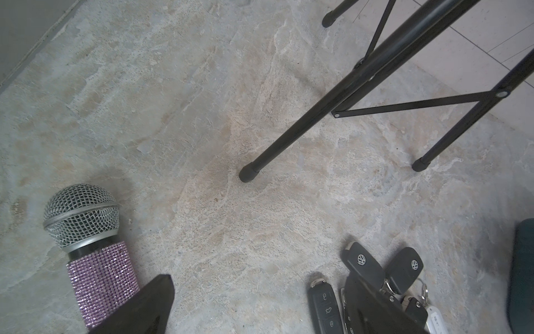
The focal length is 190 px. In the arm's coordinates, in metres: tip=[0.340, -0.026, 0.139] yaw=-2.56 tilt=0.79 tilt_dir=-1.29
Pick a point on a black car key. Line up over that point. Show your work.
Black car key: at (321, 297)
Going straight down, the gripper lands at: (227, 253)
Offset right in the picture ~ 0.109 m
Offset up in the picture ~ -0.047 m
Picture right, in the arm's axes = (cos(yaw), sin(yaw)) = (cos(-2.56), sin(-2.56)) = (-0.836, -0.549)
Picture up, in the arm's axes = (-sin(yaw), cos(yaw)) = (0.549, -0.836)
Move = offset right * picture right + offset up * picture up = 0.109 * (-0.836, -0.549) + (-0.047) * (0.549, -0.836) = (-0.117, -0.021) m
Target = tip + move = (0.340, -0.026) + (-0.117, -0.021) = (0.223, -0.047) m
Distance to move = sqrt((-0.117)**2 + (-0.021)**2) = 0.119 m
Lined up to begin with (within 0.02 m)? 0.119 >= 0.02, so no
